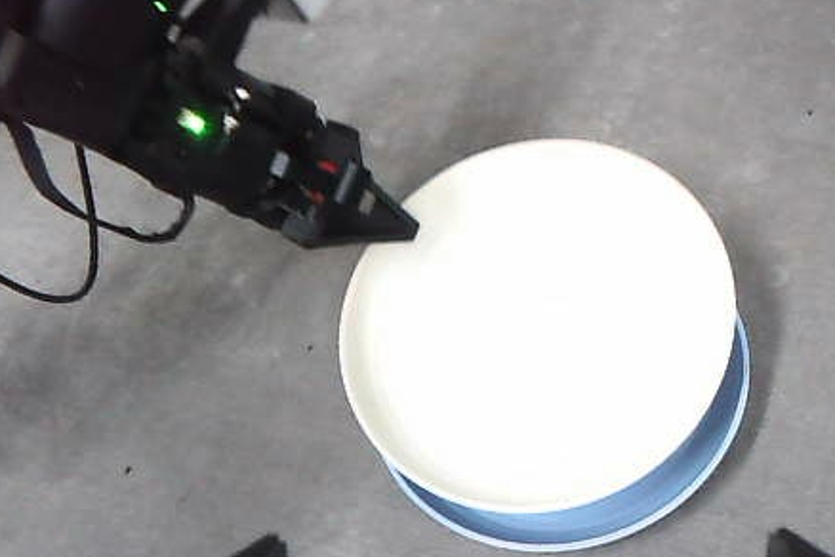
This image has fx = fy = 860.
Along the viewing direction, how far away is the blue plate seen at column 654, row 500? No need to be exact. Answer: 41 cm
Teleop here, how wide is the white plate seen at column 534, row 321 so I can set the jaws? No need to be exact. Answer: 19 cm
please estimate depth for the white plate seen at column 534, row 321
No need to be exact. Answer: 43 cm
